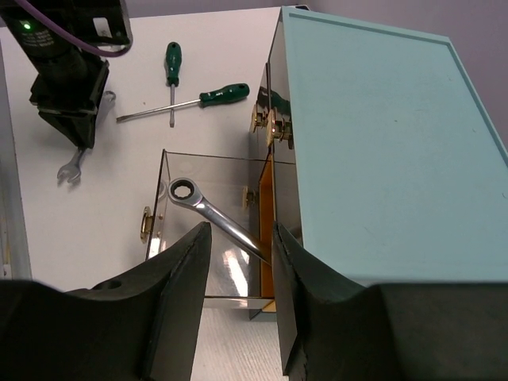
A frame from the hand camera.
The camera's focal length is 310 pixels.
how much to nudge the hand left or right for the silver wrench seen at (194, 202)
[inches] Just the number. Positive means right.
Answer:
-2.6
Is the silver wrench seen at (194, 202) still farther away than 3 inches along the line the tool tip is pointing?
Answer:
Yes.
